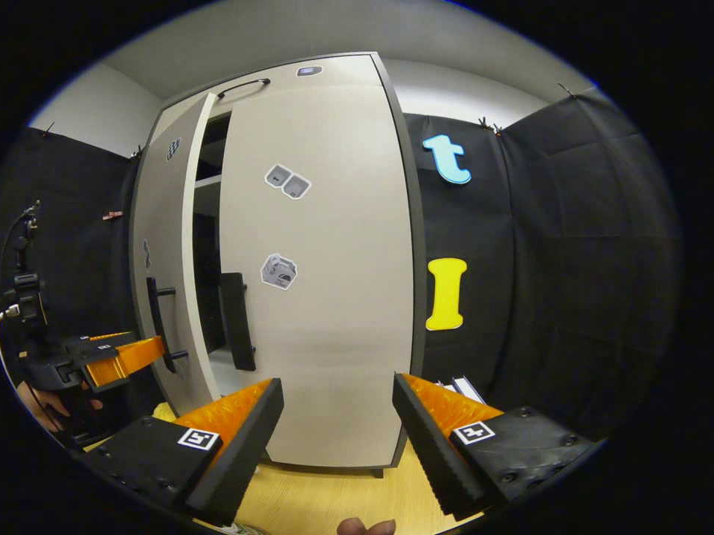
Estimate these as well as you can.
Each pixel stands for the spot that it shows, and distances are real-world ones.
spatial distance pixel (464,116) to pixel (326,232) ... 138 centimetres.
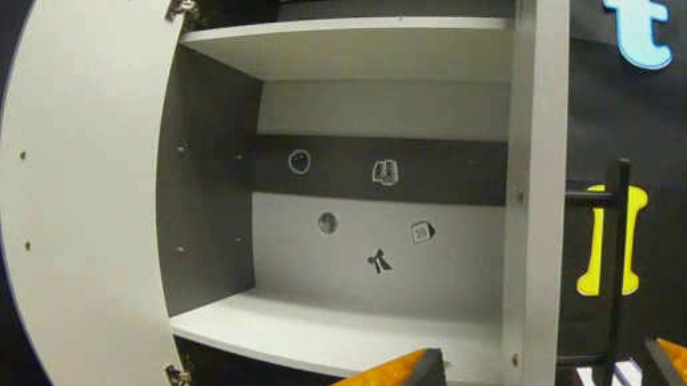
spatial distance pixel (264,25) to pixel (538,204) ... 50 centimetres.
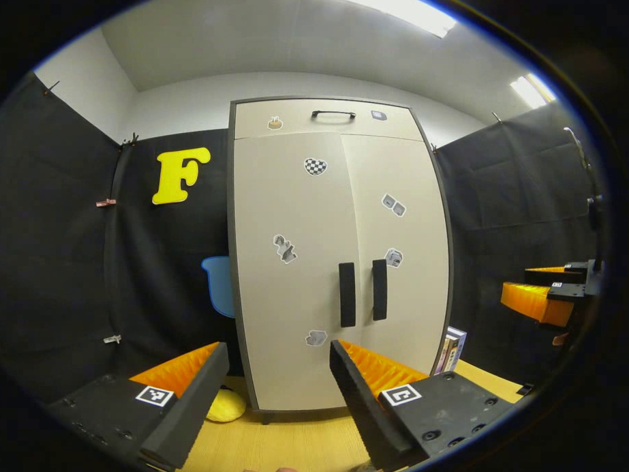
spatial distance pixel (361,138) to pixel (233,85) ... 121 centimetres.
